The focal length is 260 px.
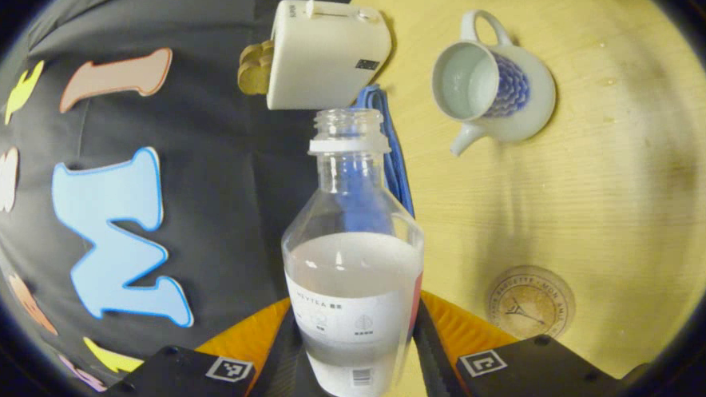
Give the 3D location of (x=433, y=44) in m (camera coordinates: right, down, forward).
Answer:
(0.101, -0.217, 0.251)

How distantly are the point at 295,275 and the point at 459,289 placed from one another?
10.12 inches

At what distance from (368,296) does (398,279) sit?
0.044ft

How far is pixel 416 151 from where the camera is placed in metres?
0.333

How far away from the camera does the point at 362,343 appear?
9.2cm

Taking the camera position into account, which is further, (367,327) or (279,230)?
(279,230)

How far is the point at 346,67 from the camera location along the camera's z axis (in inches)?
12.75

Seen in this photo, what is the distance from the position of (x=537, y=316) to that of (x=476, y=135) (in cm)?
20.1

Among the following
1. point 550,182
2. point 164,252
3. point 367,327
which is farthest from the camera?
point 164,252

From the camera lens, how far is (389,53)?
320 mm

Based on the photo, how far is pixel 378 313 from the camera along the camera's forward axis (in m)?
0.089

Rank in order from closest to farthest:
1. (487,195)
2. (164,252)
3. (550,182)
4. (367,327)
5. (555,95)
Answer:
(367,327)
(555,95)
(550,182)
(487,195)
(164,252)

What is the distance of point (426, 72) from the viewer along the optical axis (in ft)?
0.920

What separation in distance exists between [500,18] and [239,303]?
611mm

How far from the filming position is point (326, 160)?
0.097 meters

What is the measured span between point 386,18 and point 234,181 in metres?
0.418

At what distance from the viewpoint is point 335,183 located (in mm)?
98

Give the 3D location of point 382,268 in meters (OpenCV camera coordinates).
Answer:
(0.011, 0.029, 0.089)

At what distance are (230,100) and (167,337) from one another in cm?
56.6

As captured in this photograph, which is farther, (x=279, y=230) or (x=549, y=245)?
(x=279, y=230)

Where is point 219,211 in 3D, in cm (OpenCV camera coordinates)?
(-23.6, 2.8, 40.6)

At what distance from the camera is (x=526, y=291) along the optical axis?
0.186 m

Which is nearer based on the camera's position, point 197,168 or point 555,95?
point 555,95
